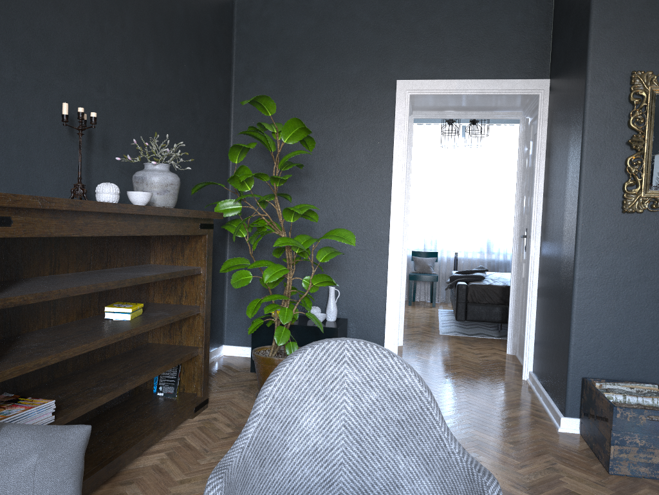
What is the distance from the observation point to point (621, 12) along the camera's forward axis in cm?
313

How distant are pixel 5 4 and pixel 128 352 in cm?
179

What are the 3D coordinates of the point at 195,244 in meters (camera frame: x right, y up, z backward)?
(-0.79, 0.07, -3.36)

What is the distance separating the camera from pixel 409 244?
9.01 meters

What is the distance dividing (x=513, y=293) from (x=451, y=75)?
2.09m

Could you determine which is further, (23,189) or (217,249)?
(217,249)

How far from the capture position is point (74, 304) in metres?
2.72

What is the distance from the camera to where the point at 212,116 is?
4.36 m

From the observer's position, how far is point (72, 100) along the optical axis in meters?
2.69

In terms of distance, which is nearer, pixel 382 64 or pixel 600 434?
pixel 600 434

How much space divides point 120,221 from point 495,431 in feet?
7.53

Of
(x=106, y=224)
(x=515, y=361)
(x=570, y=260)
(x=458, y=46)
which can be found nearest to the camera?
(x=106, y=224)

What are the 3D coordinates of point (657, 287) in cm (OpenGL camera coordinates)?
(182, -17, -316)

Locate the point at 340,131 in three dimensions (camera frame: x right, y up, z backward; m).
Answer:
(0.09, 1.00, -4.59)

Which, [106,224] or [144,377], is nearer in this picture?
[106,224]

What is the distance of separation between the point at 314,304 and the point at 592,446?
2.35 metres

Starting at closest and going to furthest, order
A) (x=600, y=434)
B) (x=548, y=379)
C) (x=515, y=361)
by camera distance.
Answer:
(x=600, y=434), (x=548, y=379), (x=515, y=361)

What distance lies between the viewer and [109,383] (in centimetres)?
257

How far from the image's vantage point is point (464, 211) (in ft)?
29.1

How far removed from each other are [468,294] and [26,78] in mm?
4920

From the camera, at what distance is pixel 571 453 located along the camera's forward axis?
9.64ft

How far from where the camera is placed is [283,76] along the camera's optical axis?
4.65m

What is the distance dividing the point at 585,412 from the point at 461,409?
2.45ft
